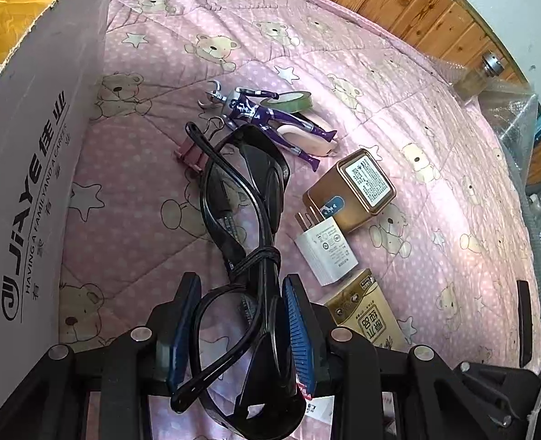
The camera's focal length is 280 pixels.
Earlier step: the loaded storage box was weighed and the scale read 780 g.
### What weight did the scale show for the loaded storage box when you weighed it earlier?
780 g

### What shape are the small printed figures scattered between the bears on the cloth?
Five-pointed stars

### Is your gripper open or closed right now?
Open, with a gap between the fingers

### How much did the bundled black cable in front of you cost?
I can't tell the cable's price from this photo.

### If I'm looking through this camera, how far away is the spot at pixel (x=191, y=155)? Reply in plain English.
It's roughly 19.4 centimeters from the lens.

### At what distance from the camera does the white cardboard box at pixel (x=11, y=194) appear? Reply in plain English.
Approximately 6.6 centimeters.

